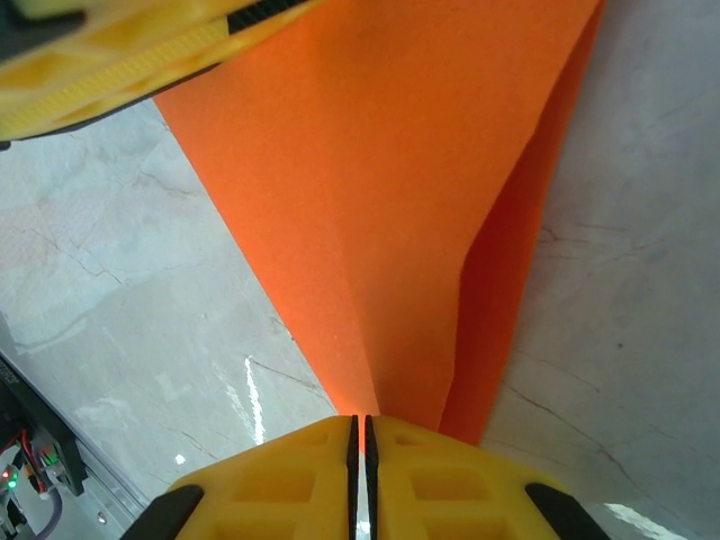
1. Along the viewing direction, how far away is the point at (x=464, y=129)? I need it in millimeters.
It's about 64 mm away.
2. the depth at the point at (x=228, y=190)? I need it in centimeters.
Close to 10.1 cm.
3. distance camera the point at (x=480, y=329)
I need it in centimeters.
Somewhere near 7.5 cm.
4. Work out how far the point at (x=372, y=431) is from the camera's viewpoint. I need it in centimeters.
Roughly 8.0 cm.
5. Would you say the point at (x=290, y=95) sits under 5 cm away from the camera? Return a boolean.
False
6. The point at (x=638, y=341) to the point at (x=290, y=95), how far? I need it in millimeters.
I get 69 mm.
